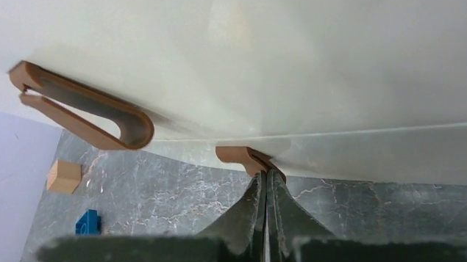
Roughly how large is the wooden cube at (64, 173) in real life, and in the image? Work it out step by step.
Physical span ≈ 4.0 cm
Edges: (61, 192), (67, 161)
Span in pixels = sqrt((67 - 61)^2 + (192 - 161)^2) = 32 px
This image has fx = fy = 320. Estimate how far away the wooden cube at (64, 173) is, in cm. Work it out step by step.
Distance = focal length * physical span / span in pixels = 320 * 4.0 / 32 = 40.0 cm
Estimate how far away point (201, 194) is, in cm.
24.1
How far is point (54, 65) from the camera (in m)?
0.085
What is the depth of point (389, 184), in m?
0.150
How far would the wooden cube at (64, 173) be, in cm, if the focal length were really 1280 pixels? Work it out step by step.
Distance = focal length * physical span / span in pixels = 1280 * 4.0 / 32 = 160.0 cm
